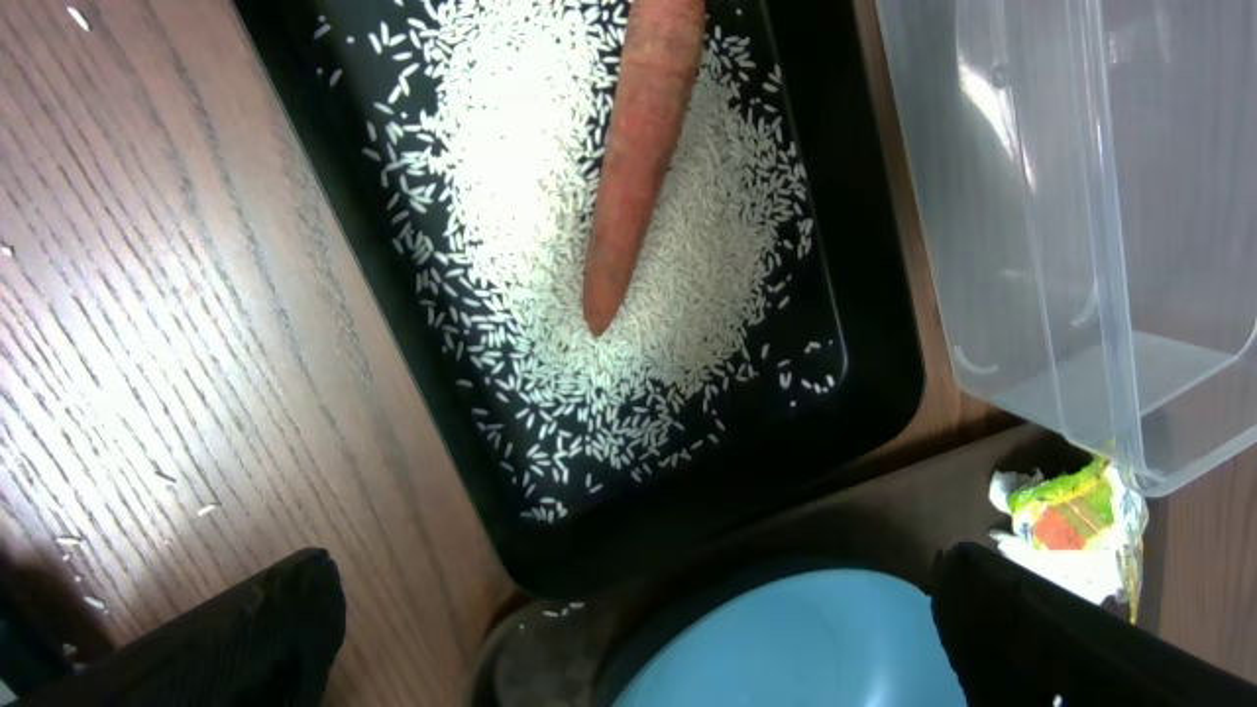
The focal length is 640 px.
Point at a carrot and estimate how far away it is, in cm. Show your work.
Location: (660, 57)
Edge pixels: (606, 159), (666, 171)
Size in the image = sqrt((666 - 606)^2 + (171 - 159)^2) = 61 px
True size ≈ 2.2 cm
Distance from the camera = focal length * true size / size in the image = 640 * 2.2 / 61 = 23.1 cm
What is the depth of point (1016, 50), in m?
0.212
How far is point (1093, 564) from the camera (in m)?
0.349
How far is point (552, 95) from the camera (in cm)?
23.2
